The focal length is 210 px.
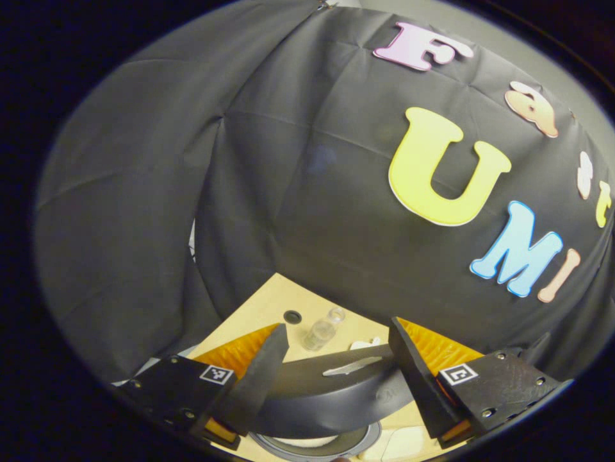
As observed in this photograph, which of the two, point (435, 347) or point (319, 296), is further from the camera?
point (319, 296)

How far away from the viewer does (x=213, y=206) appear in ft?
2.405

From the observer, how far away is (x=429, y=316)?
612 mm

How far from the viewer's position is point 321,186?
58.9cm

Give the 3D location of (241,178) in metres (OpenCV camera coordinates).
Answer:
(-0.231, -0.203, 0.655)

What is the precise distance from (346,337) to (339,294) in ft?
0.600

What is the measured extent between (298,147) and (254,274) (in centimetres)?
56.3

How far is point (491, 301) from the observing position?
50.4 centimetres

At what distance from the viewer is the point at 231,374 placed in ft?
0.217

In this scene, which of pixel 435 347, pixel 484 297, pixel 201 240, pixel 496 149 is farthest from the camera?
pixel 201 240

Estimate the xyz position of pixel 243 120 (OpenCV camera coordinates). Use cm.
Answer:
(-23.2, -41.7, 57.3)

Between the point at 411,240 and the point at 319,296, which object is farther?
the point at 319,296

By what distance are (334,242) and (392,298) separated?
30.6 centimetres

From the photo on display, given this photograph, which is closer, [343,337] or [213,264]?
[343,337]

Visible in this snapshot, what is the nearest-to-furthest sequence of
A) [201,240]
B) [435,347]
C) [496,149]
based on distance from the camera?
[435,347]
[496,149]
[201,240]

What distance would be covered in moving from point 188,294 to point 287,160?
2.768ft

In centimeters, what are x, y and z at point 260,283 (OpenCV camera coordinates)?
(-20.2, 24.6, 81.4)

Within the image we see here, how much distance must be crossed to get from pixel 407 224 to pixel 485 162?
1.098 ft

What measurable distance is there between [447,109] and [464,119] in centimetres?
6.0

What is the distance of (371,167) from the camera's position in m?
0.522

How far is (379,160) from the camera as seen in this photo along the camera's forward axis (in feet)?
1.669

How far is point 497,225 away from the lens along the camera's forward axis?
43.1 cm

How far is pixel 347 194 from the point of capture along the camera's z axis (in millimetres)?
570
